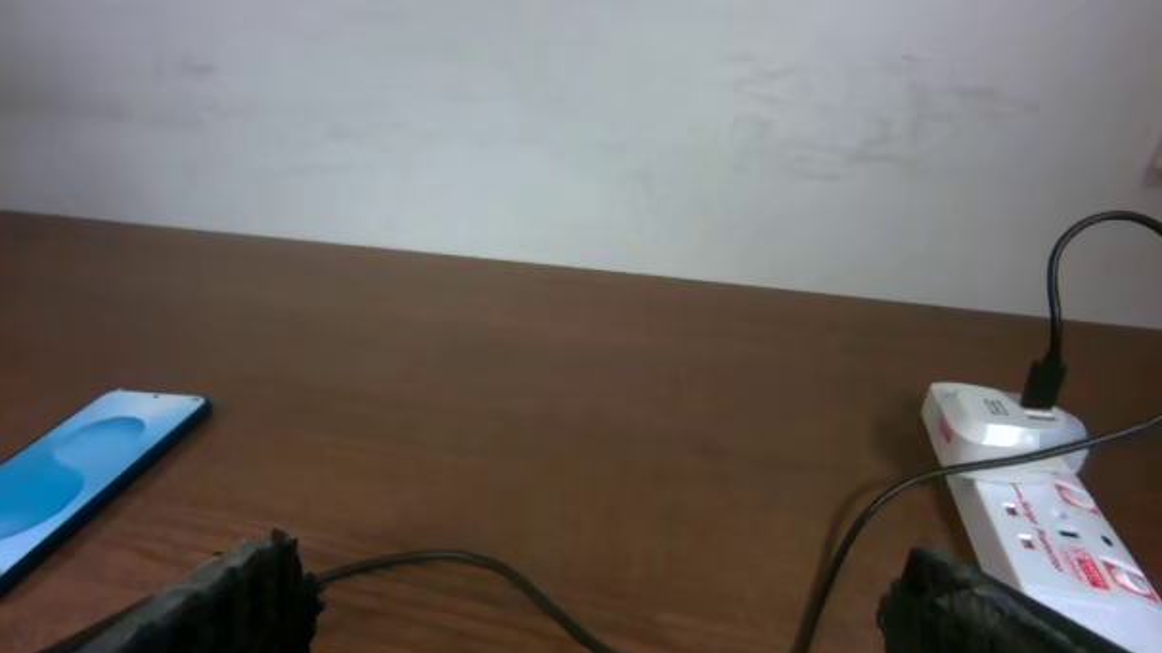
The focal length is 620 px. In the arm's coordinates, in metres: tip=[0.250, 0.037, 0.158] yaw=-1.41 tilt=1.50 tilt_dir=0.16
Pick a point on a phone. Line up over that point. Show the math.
Phone: pixel (81, 462)
Spot straight below the gripper: below the picture
Gap right in the picture ≈ -0.295 m
Gap up in the picture ≈ 0.205 m
Picture right, in the arm's axes = (cos(yaw), sin(yaw)) = (cos(-1.41), sin(-1.41)) = (0.160, -0.987)
Picture up, in the arm's axes = (-sin(yaw), cos(yaw)) = (0.987, 0.160)
Move = gap right * picture right + gap up * picture up = -0.295 * (0.160, -0.987) + 0.205 * (0.987, 0.160) = (0.155, 0.324) m
New position = tip + move = (0.250, 0.037) + (0.155, 0.324) = (0.405, 0.361) m
Distance to move = sqrt(0.155^2 + 0.324^2) = 0.359 m
Lined up before moving (within 0.02 m)? 0.359 >= 0.02, so no
